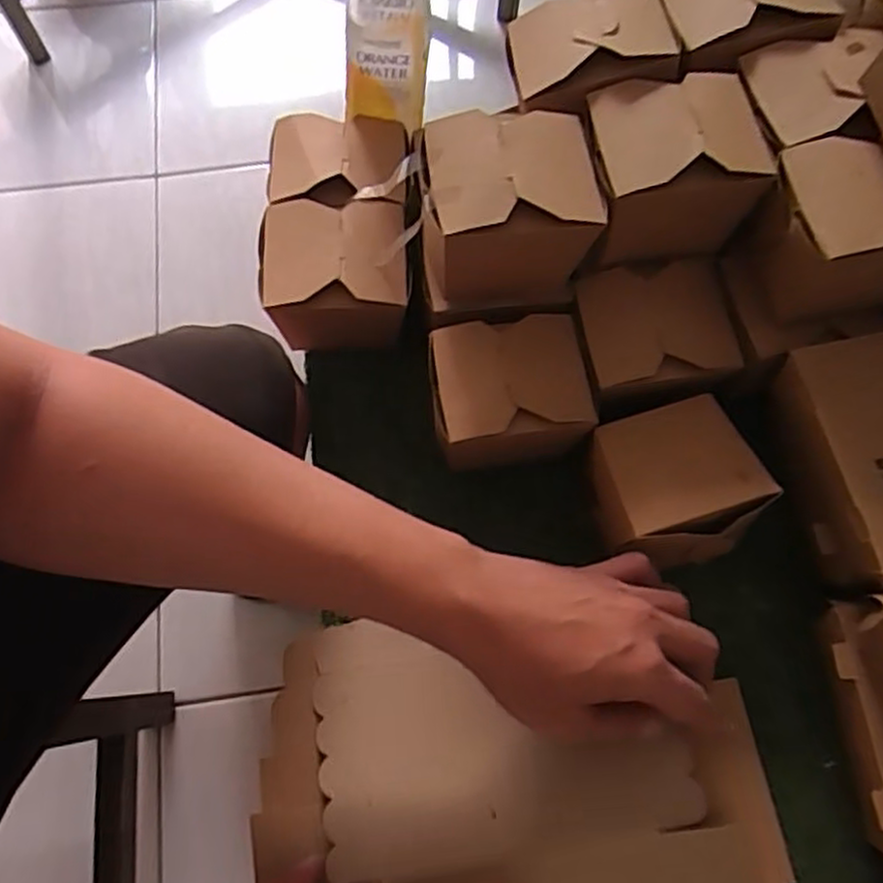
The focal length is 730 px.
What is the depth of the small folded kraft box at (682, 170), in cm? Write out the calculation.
Endpoints: (691, 73), (691, 255)
Real size: about 11.6 cm
Size in the image = 255 - 73 = 182 px
Depth = focal length * real size / size in the image = 730 * 11.6 / 182 = 46.5 cm
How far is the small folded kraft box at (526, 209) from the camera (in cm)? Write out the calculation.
Endpoints: (513, 113), (513, 306)
Real size: about 12.2 cm
Size in the image = 306 - 113 = 193 px
Depth = focal length * real size / size in the image = 730 * 12.2 / 193 = 46.1 cm
